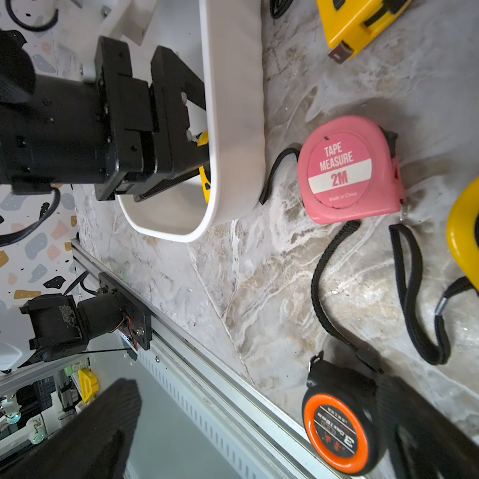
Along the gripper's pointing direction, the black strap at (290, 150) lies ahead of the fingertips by 14.2 cm.
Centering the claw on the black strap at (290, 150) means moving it 2.1 cm to the right and 5.3 cm up.
